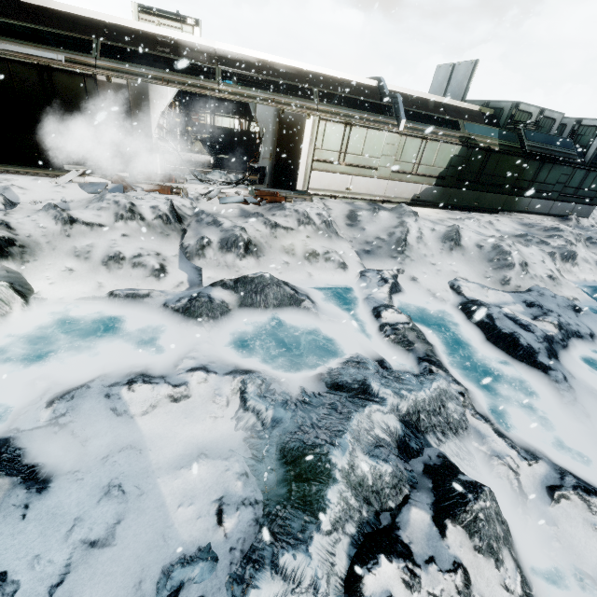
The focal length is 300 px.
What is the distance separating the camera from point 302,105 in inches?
436

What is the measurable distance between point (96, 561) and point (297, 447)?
2.12 metres

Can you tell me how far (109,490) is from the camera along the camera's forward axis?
315cm

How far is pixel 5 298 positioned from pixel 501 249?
13468 millimetres

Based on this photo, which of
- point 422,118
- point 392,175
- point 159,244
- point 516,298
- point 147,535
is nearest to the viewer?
point 147,535

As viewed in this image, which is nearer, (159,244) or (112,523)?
(112,523)

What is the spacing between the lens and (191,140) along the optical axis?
1616 centimetres

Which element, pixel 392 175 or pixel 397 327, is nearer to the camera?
pixel 397 327

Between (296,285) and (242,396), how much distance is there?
388 centimetres

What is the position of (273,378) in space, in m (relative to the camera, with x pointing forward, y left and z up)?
(4.92, 0.41, -1.31)

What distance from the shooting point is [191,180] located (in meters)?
10.8

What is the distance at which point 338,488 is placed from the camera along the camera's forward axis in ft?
10.3

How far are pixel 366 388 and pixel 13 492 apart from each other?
13.8ft

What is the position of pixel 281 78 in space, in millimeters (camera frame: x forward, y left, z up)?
(11836, 684, 8711)

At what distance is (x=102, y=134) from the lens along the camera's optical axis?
9.53m

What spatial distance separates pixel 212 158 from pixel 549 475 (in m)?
18.0

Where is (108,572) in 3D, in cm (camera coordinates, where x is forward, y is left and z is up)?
(266, 169, -244)

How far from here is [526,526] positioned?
3.73 meters

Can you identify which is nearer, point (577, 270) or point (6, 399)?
point (6, 399)

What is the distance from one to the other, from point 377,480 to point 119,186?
10.2 meters

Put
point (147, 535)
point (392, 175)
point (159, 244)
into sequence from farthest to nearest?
point (392, 175)
point (159, 244)
point (147, 535)

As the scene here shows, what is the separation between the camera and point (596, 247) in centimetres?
1424

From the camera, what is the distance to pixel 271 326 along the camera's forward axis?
6441 millimetres
